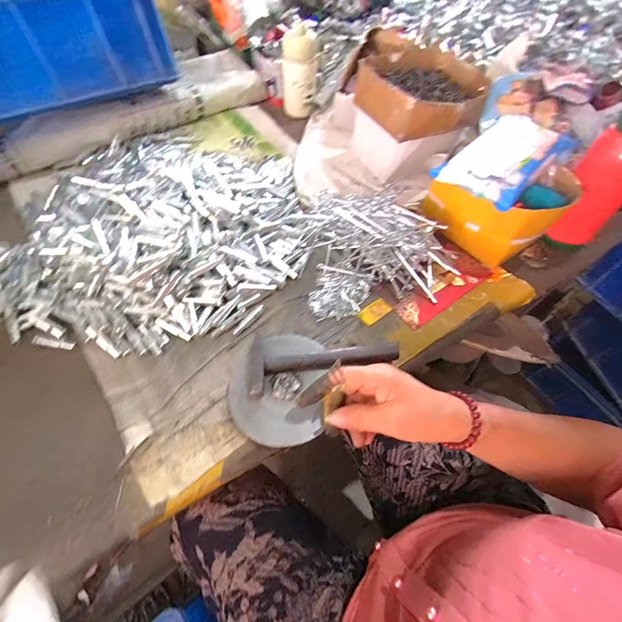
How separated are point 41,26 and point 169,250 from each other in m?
0.39

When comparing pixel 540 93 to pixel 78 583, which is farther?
pixel 78 583

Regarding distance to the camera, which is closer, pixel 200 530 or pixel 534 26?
pixel 200 530

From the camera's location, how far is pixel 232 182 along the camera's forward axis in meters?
0.49

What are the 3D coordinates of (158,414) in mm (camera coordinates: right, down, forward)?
(-168, 114, 343)

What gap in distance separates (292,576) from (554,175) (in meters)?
0.63

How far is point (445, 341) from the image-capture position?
0.42 metres

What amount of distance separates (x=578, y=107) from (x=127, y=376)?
0.80 m

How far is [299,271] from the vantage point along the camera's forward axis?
0.46 metres

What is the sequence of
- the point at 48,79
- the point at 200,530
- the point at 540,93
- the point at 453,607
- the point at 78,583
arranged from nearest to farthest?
the point at 453,607 → the point at 200,530 → the point at 48,79 → the point at 540,93 → the point at 78,583

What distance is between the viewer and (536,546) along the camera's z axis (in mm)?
259

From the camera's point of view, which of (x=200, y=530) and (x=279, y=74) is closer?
(x=200, y=530)

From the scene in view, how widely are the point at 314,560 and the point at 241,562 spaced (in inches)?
3.79

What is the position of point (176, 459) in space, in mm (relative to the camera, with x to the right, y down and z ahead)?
(-137, 151, 317)

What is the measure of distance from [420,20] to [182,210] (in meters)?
0.79

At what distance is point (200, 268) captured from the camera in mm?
412

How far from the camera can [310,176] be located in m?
0.56

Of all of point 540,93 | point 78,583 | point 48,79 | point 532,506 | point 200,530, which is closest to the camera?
point 200,530

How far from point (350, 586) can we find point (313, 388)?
0.959ft

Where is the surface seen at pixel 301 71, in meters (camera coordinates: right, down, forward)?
(-0.019, -0.468, 0.608)

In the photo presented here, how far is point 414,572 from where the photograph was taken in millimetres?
320

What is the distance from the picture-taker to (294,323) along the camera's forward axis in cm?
40.9

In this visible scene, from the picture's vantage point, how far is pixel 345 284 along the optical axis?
0.44 m
